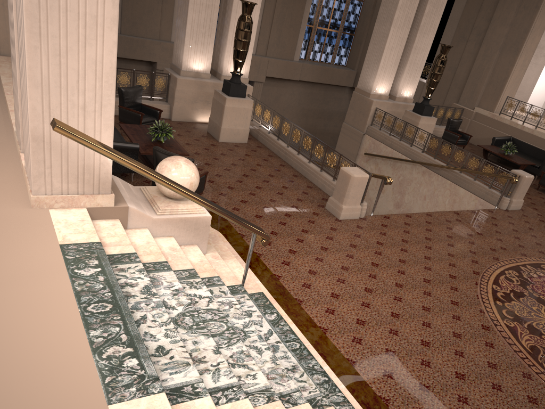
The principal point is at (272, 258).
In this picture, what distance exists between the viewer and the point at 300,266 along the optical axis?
6.44m

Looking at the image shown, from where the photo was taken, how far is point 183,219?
518 cm

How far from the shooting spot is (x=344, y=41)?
68.0 feet

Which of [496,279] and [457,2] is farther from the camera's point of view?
[457,2]

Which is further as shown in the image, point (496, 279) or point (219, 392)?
point (496, 279)

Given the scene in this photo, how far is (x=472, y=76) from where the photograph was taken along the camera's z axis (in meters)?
16.1

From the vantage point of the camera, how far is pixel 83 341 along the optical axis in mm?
3048

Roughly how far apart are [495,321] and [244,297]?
11.6ft

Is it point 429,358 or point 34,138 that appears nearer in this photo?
point 34,138

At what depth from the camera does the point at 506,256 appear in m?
8.25

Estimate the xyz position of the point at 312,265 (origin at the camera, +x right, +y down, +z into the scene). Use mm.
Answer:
(559, 99, 6518)

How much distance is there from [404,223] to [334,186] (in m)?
1.46

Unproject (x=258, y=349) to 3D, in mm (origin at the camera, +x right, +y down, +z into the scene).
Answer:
(-124, 800, 4112)

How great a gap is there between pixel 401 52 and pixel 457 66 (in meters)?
4.48

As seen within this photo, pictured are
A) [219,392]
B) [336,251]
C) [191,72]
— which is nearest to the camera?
[219,392]

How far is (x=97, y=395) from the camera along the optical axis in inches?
106

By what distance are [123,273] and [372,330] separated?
2.95 metres

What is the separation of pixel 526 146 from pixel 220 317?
13.7 metres

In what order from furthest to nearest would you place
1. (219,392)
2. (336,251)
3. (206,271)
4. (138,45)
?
(138,45), (336,251), (206,271), (219,392)

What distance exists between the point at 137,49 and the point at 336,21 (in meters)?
8.91

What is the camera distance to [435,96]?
57.8 feet

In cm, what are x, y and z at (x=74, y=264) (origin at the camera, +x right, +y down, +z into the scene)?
(-158, 5, 374)

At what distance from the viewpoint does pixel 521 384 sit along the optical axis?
5.22m
